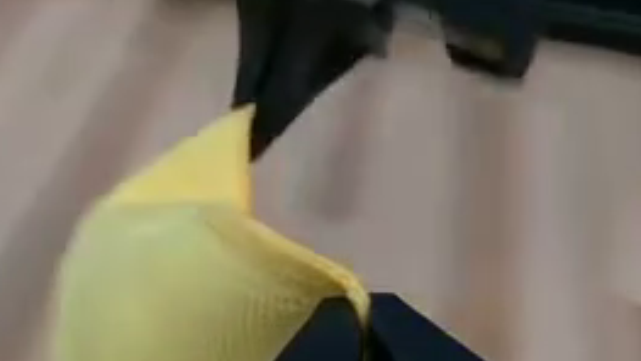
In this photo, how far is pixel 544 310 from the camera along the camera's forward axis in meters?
0.403

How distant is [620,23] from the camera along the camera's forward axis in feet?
1.879

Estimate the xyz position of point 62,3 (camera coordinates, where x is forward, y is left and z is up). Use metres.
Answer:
(0.545, 0.181, 0.124)

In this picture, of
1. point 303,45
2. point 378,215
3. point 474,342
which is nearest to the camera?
point 303,45

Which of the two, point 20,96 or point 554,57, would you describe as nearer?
point 20,96

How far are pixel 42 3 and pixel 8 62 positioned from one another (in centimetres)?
6.8

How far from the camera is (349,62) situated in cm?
33.3

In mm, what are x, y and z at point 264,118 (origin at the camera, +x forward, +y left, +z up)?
(327, 24, 26)

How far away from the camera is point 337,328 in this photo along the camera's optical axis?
0.092m

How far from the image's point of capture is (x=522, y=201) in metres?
0.457

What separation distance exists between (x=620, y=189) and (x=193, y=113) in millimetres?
258

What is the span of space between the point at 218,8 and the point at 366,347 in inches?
19.50

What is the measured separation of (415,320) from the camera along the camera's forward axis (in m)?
0.096

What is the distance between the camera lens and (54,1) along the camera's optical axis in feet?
1.794

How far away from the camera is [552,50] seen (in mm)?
571

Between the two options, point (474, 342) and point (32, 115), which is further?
point (32, 115)

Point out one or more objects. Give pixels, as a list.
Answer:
- yellow towel [308, 298]

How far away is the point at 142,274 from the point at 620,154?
40.4cm
